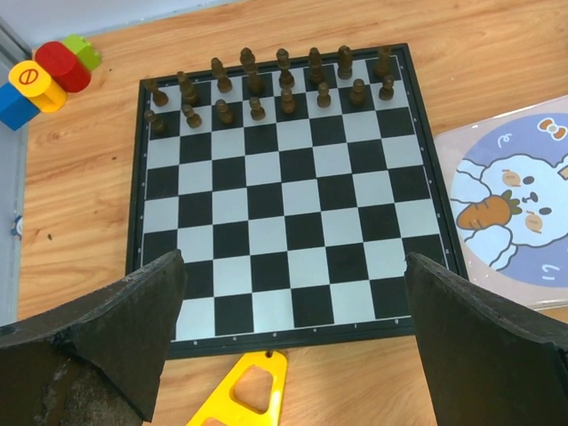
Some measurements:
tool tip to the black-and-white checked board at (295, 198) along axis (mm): 171
